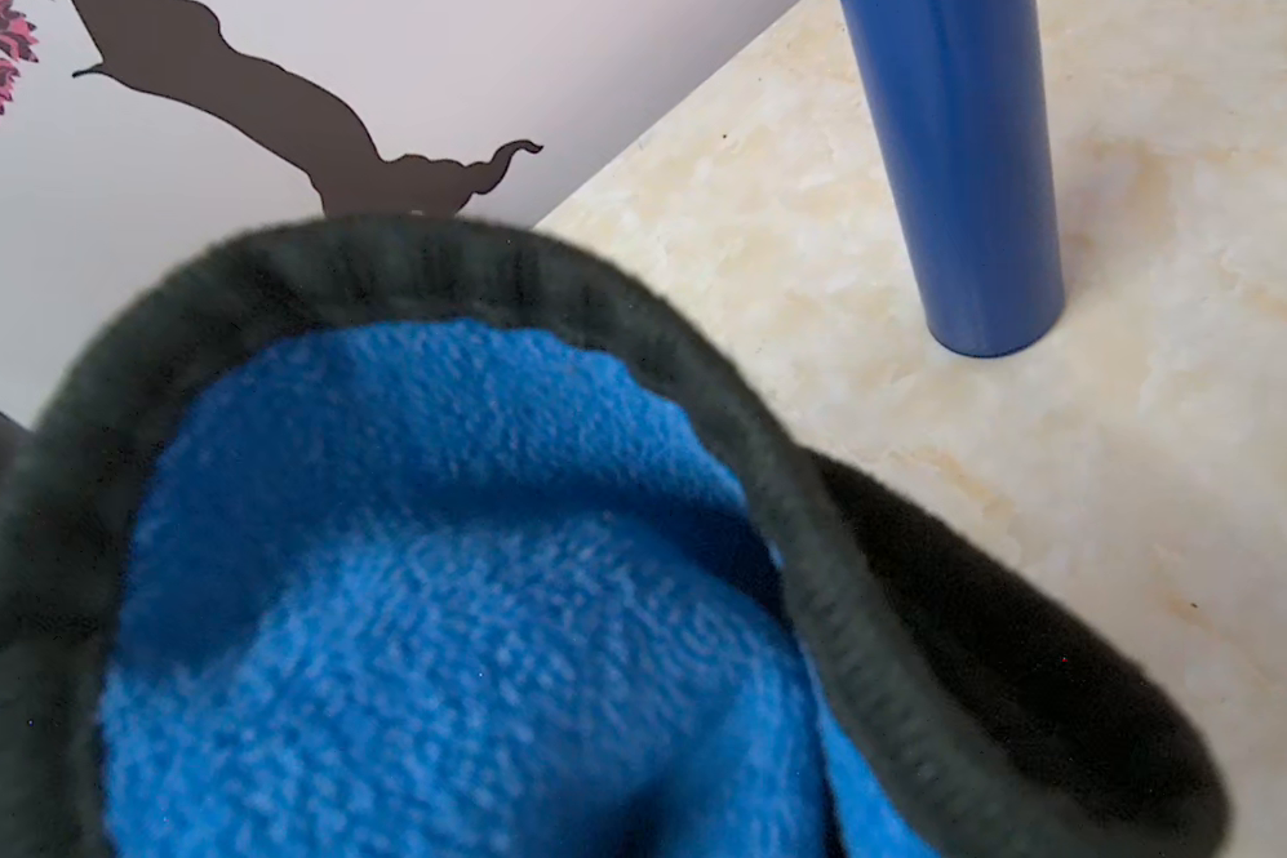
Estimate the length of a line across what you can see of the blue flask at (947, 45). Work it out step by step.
Physical size ≈ 6.2 cm
Endpoints: (856, 56), (1038, 36)
Size in pixels = √((1038 − 856)² + (56 − 36)²) = 183 px
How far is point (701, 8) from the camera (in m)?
0.64
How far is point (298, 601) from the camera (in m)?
0.07
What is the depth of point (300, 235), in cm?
7.3
